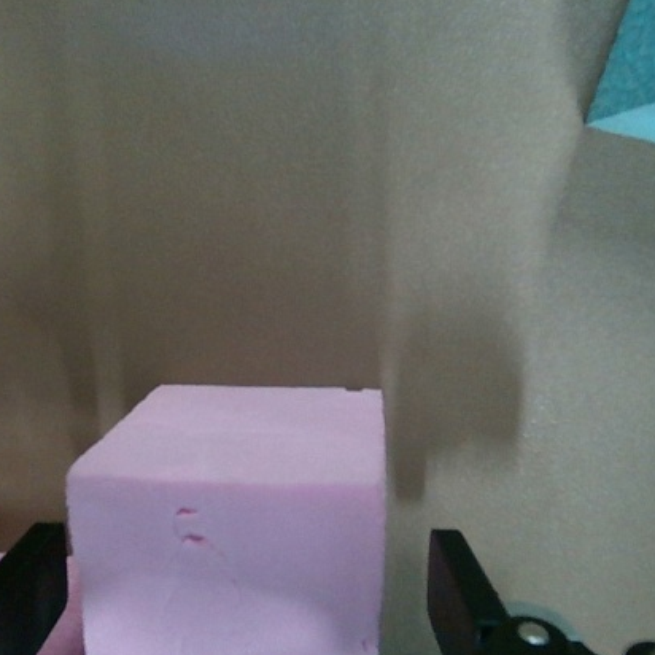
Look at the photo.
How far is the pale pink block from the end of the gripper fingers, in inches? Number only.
2.0

